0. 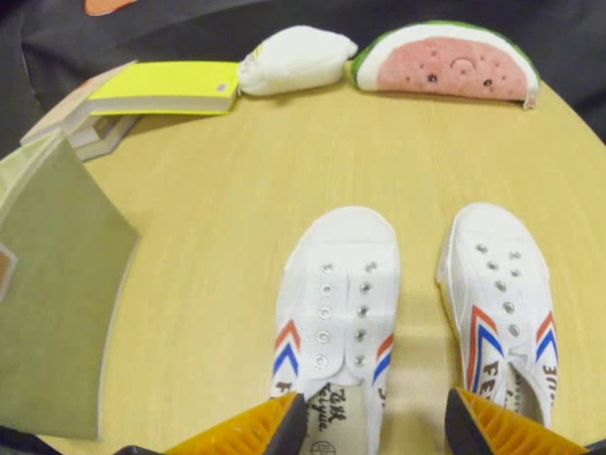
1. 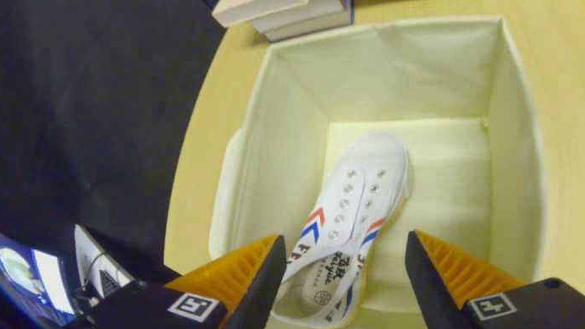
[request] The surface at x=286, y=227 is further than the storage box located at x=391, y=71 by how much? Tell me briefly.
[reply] Something like 5.3cm.
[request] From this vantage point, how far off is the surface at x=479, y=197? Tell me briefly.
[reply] It's about 24.1cm away.
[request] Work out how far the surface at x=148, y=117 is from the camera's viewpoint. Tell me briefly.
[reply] It's 75.5cm away.
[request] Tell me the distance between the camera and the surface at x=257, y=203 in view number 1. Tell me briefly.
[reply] Roughly 23.2cm.
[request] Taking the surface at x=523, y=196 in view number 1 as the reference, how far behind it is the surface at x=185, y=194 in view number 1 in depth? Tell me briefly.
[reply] Roughly 32.4cm farther from the camera.
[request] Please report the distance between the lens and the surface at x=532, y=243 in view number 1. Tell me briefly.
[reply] About 10.8cm.
